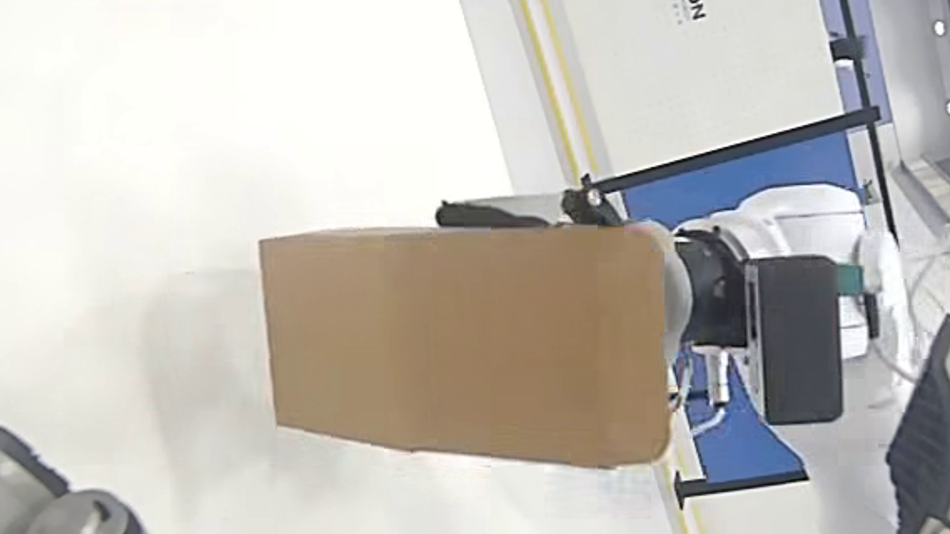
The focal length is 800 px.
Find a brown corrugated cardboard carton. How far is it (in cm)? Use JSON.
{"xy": [483, 342], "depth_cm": 29.2}
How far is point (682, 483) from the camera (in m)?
3.563
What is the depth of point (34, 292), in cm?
28.7
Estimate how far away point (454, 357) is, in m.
0.298
